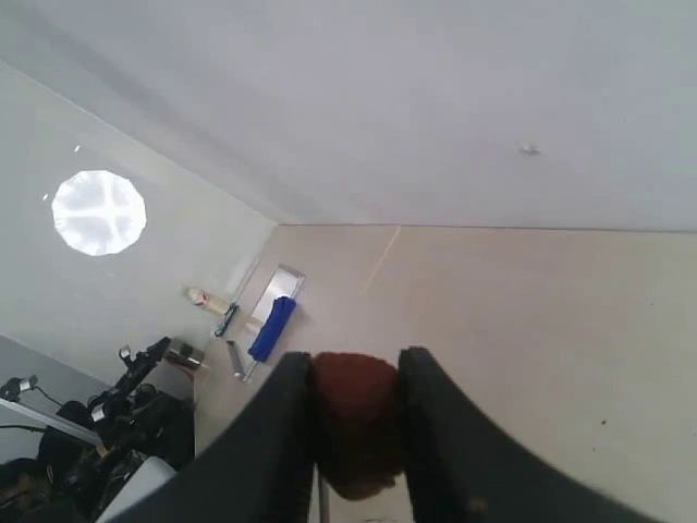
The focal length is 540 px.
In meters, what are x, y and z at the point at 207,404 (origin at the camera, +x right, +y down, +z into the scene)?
(-0.402, 0.475, 1.558)

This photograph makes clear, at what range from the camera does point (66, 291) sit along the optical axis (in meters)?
1.919

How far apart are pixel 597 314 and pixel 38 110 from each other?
6.244 ft

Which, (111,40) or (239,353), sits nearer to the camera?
(111,40)

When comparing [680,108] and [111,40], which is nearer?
[680,108]

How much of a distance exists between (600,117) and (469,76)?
0.089 meters

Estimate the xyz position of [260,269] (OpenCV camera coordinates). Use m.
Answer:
(-0.313, 0.107, 1.957)

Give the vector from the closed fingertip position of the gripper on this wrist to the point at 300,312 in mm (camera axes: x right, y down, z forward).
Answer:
(-108, 129, 1099)

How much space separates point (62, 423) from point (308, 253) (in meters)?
0.720

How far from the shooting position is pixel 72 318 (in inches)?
76.36

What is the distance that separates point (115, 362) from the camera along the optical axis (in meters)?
2.011

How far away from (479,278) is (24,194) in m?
1.738

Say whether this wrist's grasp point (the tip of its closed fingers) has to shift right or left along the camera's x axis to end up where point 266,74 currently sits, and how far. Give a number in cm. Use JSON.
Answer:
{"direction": "left", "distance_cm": 9.2}

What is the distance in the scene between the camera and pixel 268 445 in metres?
0.080

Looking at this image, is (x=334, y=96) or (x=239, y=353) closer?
(x=334, y=96)

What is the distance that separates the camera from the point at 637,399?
0.374 metres

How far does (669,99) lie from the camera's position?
11.22 inches

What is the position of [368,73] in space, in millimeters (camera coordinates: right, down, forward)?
(19, -141, 456)

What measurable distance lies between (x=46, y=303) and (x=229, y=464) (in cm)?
211.2

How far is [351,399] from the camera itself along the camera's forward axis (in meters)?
0.105

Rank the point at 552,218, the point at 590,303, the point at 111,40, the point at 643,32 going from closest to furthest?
the point at 643,32, the point at 590,303, the point at 552,218, the point at 111,40

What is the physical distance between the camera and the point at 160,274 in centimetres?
202.0

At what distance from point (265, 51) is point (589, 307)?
1.282 ft

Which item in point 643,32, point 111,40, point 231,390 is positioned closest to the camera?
point 643,32

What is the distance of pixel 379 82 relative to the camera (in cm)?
46.0

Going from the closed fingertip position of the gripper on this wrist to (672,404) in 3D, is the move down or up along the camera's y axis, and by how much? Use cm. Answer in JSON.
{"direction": "down", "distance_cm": 7.2}

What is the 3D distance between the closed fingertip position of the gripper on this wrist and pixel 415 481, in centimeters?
2.5
